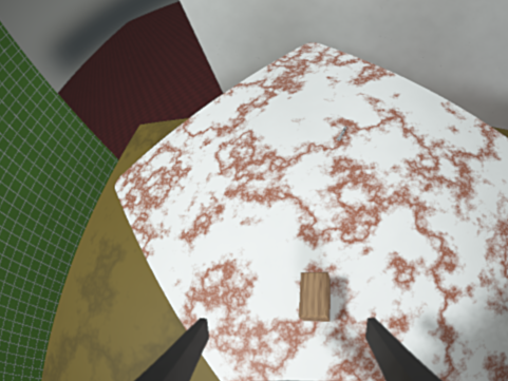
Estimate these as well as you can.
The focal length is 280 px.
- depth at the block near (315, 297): 20.2 cm
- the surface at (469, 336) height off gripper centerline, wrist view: Down: 4.8 cm
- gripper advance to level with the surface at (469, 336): 4.9 cm
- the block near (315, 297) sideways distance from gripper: Right: 2.1 cm
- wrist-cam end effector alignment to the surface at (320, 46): Right: 5.6 cm; up: 31.3 cm
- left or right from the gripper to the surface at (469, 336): Right
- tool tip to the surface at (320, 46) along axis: 31.7 cm
